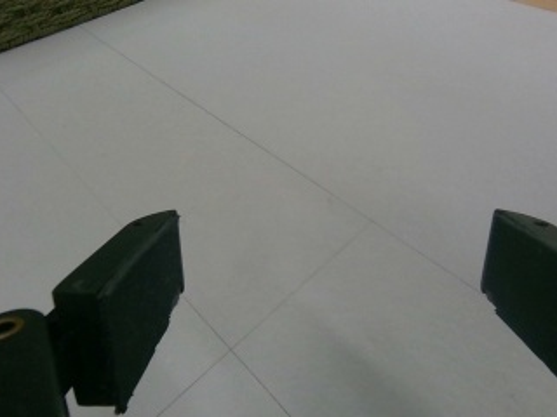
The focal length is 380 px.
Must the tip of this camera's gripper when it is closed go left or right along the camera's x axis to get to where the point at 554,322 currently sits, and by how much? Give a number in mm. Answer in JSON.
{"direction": "right", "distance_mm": 41}

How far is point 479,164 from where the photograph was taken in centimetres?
21.4

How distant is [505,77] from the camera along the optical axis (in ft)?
0.871

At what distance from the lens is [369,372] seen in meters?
0.148

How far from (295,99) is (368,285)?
0.150 meters

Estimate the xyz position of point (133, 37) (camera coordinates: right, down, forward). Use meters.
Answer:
(-0.131, -0.155, 0.347)

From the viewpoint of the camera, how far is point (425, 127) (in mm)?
237

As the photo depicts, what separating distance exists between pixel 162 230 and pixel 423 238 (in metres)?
0.139

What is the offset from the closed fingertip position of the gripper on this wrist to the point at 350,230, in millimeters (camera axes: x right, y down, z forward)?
(23, 5, 81)

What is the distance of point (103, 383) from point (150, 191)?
16.4 centimetres

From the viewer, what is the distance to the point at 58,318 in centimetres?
6.6

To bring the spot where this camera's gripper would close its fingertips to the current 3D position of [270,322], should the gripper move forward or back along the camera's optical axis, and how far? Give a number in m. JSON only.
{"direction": "forward", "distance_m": 0.054}

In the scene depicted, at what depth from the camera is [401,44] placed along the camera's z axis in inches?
12.04

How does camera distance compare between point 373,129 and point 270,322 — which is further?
point 373,129

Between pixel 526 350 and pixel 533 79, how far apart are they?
20.7 cm

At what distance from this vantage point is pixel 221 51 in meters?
0.319

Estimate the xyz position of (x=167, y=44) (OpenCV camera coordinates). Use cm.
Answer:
(-9.6, -14.4, 33.4)

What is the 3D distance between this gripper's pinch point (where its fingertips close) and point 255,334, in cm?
7.4

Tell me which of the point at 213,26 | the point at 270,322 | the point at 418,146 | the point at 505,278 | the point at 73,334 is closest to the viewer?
the point at 73,334

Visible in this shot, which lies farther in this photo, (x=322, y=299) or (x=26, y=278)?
(x=26, y=278)

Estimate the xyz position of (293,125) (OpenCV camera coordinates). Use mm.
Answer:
(10, -54, 249)

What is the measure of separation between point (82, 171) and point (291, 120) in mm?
135

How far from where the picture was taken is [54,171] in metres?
0.240

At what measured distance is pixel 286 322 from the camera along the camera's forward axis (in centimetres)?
16.5

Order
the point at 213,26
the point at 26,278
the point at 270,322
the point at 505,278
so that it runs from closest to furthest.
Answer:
the point at 505,278
the point at 270,322
the point at 26,278
the point at 213,26

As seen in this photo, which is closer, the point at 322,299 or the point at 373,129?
the point at 322,299

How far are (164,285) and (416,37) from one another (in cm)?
31.1
